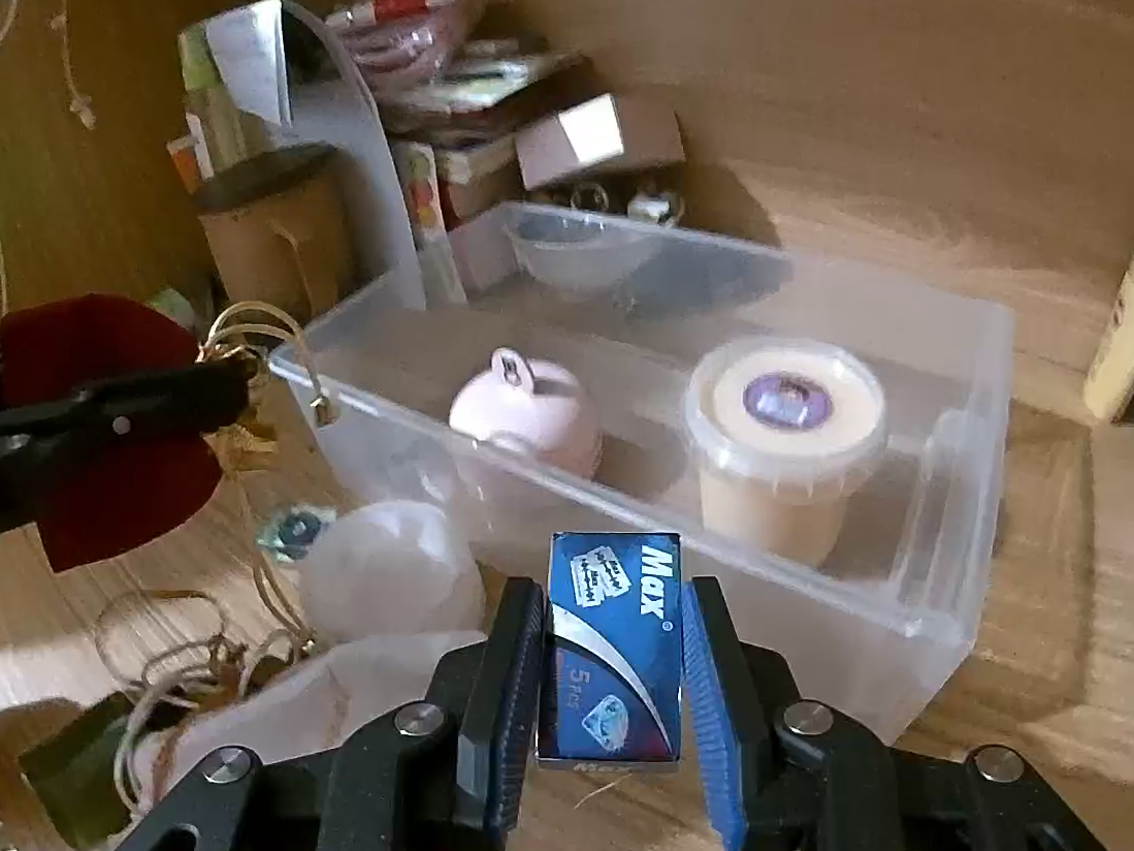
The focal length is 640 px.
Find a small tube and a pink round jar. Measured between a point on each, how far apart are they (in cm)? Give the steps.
Small tube: pixel (1130, 335), depth ≈ 23.8 cm
Pink round jar: pixel (527, 411), depth ≈ 24.2 cm
Offset in the image plane ≈ 29.7 cm
Depth offset = 24.2 - 23.8 = 0.4 cm
Straight-line distance = sqrt(offset in the image plane^2 + depth offset^2) = sqrt(29.7^2 + 0.4^2) = 29.7 cm
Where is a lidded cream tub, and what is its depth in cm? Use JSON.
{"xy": [780, 437], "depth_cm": 18.8}
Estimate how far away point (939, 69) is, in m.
0.256
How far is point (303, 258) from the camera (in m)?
0.296
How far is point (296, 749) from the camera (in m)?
0.137
